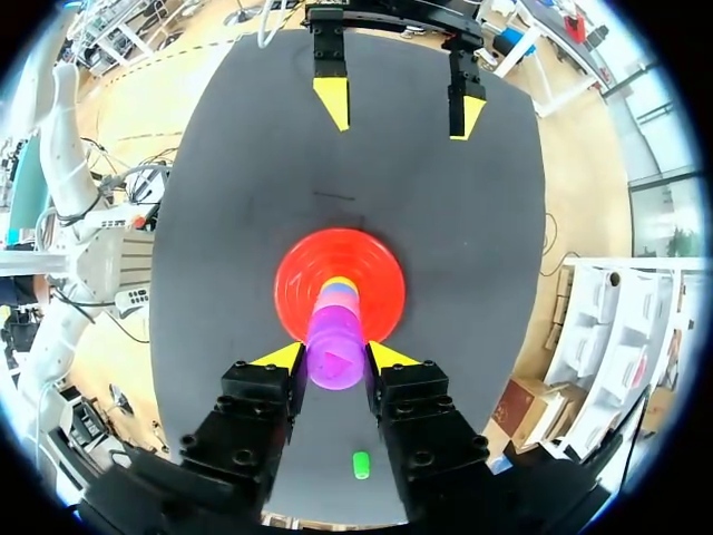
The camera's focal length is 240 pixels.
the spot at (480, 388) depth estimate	31.6 cm
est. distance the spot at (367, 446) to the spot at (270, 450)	39.5 cm
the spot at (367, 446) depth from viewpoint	32.3 cm
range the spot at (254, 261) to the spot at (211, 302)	10.0 cm
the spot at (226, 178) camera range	31.1 cm
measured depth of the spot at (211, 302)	31.6 cm
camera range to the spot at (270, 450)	4.9 cm
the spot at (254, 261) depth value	31.4 cm
